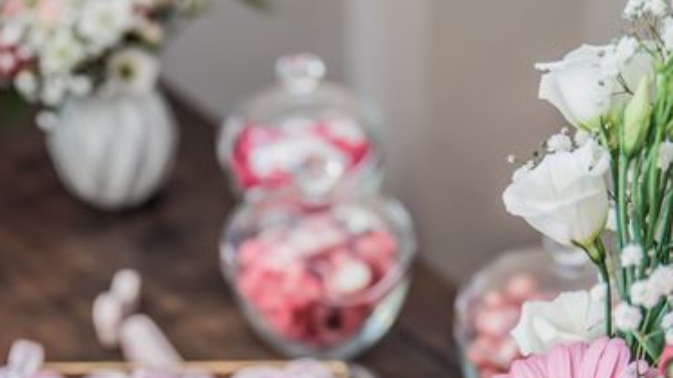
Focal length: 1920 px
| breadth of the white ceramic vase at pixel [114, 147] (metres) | 0.10 |
